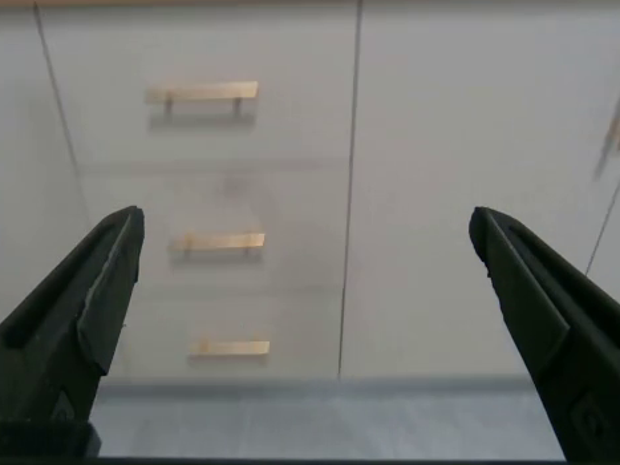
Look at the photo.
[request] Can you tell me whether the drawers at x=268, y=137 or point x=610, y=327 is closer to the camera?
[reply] Point x=610, y=327, it seems.
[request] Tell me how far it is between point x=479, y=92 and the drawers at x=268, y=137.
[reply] The distance is about 30.0 cm.
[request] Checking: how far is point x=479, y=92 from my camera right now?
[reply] Close to 61.9 cm.
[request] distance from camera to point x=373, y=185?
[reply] The depth is 67.5 cm.
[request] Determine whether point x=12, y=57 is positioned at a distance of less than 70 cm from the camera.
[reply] yep
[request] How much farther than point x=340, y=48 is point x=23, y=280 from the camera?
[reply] Close to 14.8 cm.
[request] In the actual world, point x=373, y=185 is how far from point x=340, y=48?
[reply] About 20.8 cm apart.
